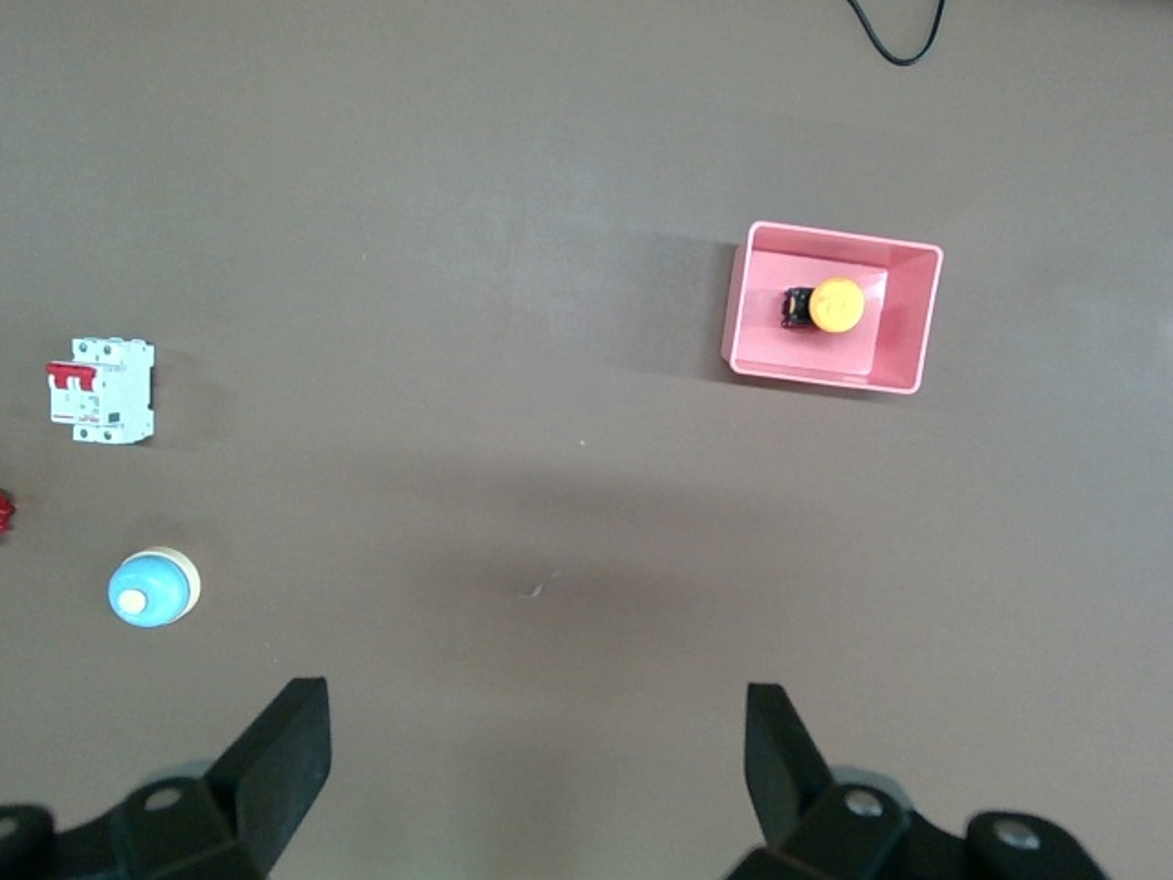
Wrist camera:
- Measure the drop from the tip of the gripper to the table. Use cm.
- I'd estimate 43.2 cm.
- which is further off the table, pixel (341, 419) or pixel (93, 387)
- It's pixel (93, 387).
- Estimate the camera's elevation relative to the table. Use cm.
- It's 58.6 cm up.
